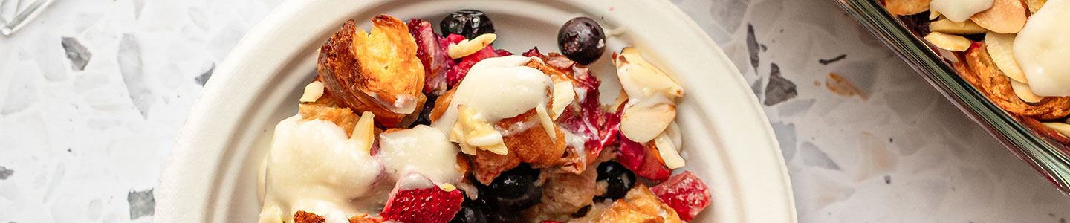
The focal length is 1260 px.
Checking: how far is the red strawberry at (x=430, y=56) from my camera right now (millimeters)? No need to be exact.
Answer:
413
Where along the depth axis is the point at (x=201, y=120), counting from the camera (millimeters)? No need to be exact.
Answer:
414
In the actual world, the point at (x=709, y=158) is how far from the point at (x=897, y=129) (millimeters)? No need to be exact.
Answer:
72
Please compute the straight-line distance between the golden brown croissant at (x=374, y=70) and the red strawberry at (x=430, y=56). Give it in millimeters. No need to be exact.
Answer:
30
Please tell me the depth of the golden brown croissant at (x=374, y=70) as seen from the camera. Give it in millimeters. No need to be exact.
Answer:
388
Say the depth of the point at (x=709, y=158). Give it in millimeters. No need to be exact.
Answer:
435
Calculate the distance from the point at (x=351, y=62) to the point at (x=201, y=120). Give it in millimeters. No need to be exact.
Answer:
61
